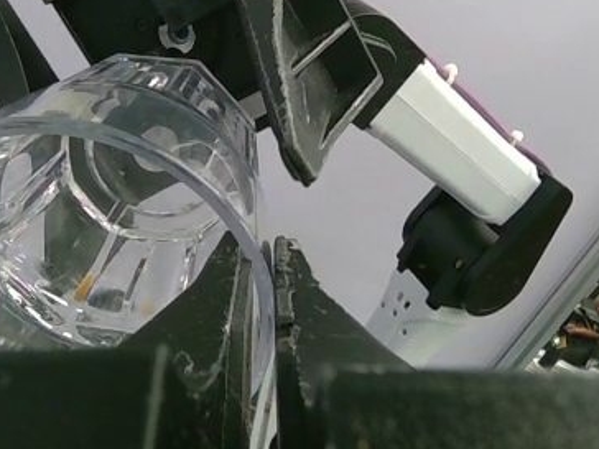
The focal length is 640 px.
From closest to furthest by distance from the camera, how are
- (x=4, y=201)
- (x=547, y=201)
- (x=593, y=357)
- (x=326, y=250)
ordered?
(x=4, y=201), (x=547, y=201), (x=326, y=250), (x=593, y=357)

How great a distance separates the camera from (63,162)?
0.540ft

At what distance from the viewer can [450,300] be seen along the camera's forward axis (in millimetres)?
519

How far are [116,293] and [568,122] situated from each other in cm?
78.1

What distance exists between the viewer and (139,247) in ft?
0.572

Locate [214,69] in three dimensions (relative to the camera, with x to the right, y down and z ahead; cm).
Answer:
(-3.4, -6.3, 25.4)

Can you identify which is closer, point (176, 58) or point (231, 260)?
point (231, 260)

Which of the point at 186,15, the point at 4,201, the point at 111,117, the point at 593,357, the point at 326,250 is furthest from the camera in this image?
the point at 593,357

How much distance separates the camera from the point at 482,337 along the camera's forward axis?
0.947m

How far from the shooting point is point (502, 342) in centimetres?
94.8

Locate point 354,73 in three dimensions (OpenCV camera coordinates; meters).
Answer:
(0.019, -0.054, 0.225)

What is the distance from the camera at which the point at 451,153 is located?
43.3 centimetres

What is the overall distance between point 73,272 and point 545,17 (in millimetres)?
763

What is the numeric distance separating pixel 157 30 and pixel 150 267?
11.7 centimetres

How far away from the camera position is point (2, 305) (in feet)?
0.465

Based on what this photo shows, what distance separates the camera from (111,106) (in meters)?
0.126

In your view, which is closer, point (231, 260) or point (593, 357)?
point (231, 260)

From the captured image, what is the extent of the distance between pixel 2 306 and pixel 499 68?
0.766 meters

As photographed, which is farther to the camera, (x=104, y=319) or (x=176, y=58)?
(x=176, y=58)

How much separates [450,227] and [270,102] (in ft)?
1.215

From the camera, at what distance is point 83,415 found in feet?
0.128

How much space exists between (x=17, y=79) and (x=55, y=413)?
0.721 ft

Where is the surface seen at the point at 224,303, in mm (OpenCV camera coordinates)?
(-12, 12, 99)
